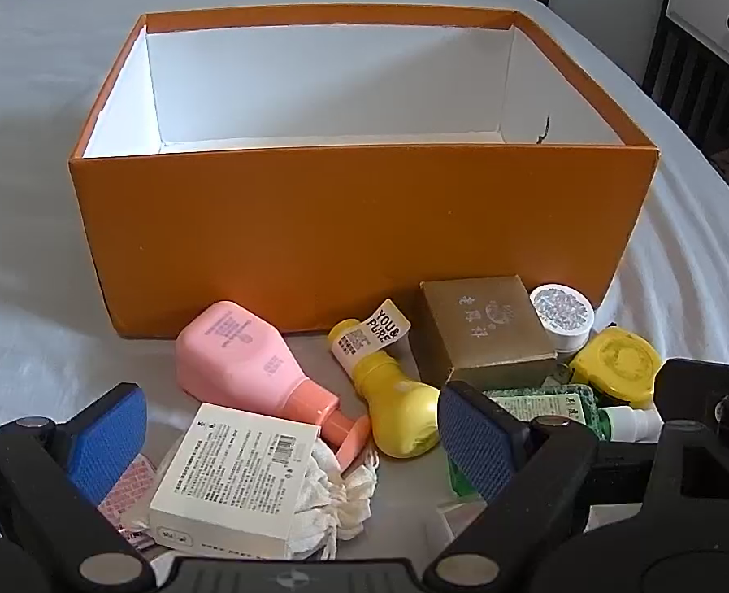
Input: Let me know the depth of pixel 432,346. I need it in inches.
Output: 11.7 in
Input: Could you estimate how far pixel 61,184 is from the camera, in inches?
Output: 16.4 in
Input: distance from camera to pixel 22,93, in inches?
Output: 20.4 in
Input: What depth does the camera see pixel 243,262 at, in inches?
Output: 11.5 in
Input: At what distance from the camera does pixel 107,6 appear, in inches?
Output: 27.7 in
